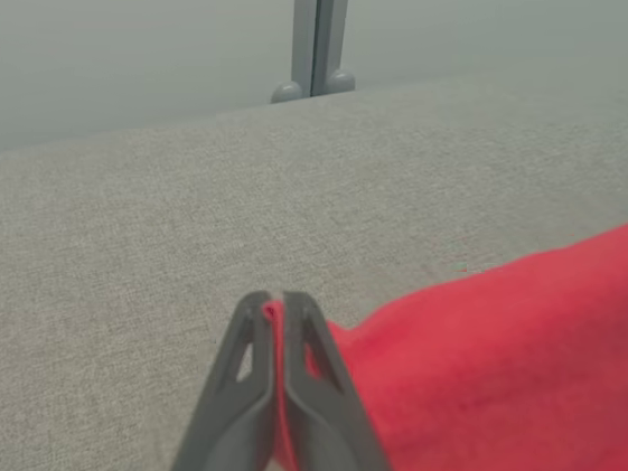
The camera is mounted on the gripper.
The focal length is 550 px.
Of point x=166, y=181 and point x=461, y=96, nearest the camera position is point x=166, y=181.
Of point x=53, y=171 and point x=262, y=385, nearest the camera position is point x=262, y=385.
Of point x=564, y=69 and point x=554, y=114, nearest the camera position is point x=554, y=114.
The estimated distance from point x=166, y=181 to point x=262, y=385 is 217 mm.
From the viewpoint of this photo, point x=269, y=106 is 364 mm away.
